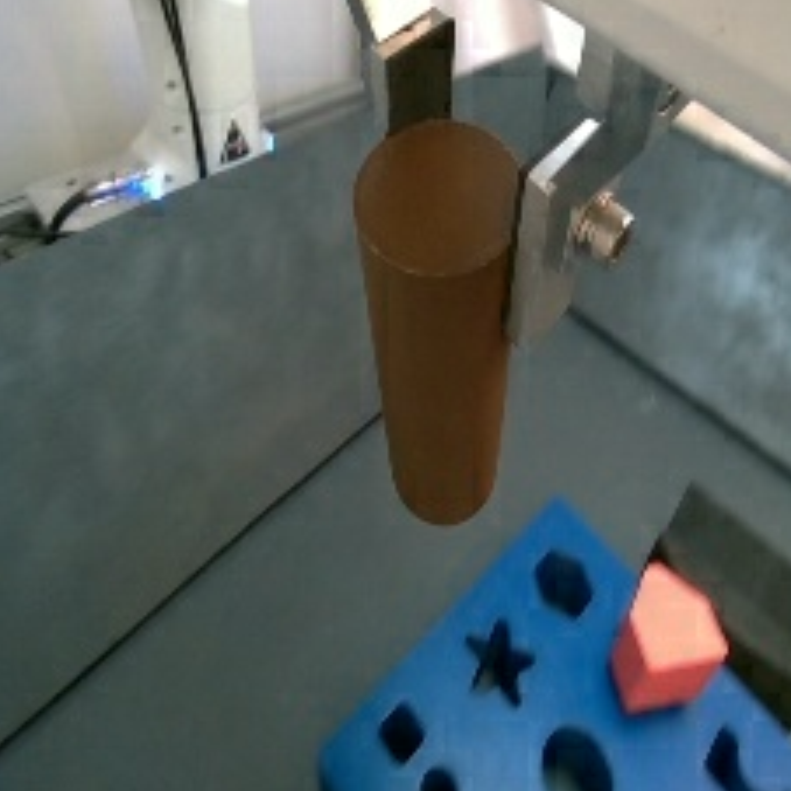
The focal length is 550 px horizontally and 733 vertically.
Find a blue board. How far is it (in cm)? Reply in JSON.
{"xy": [537, 638], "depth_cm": 36.6}
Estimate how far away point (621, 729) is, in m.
0.337
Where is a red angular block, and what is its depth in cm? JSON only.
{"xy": [670, 645], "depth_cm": 31.7}
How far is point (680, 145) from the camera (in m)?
0.642
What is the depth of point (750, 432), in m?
0.561
